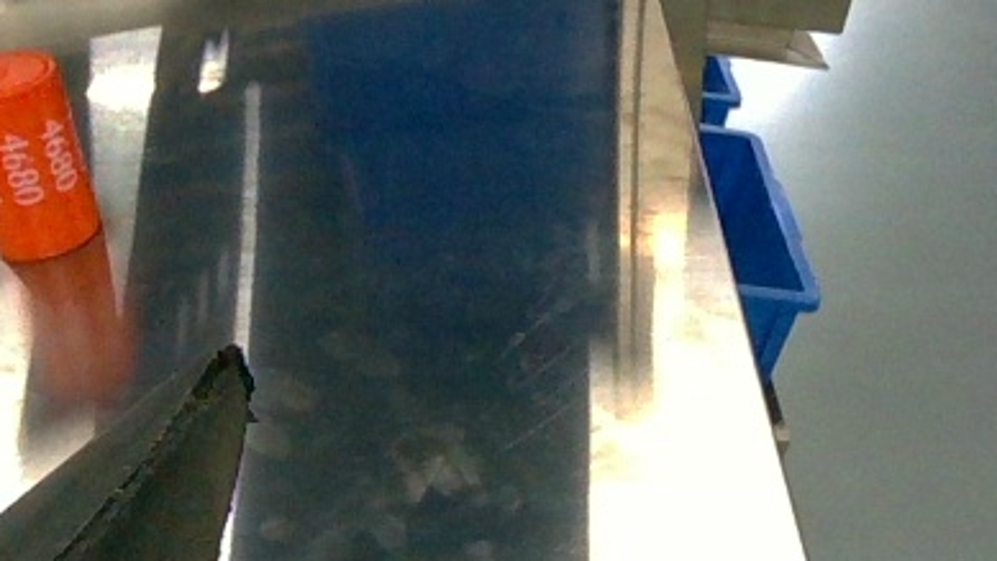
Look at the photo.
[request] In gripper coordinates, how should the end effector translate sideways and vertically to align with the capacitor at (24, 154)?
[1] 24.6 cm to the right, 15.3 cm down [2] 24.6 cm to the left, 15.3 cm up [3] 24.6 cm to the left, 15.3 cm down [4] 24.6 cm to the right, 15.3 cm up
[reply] [3]
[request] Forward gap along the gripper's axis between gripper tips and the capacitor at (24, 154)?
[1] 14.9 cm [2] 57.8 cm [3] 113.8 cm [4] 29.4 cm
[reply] [4]
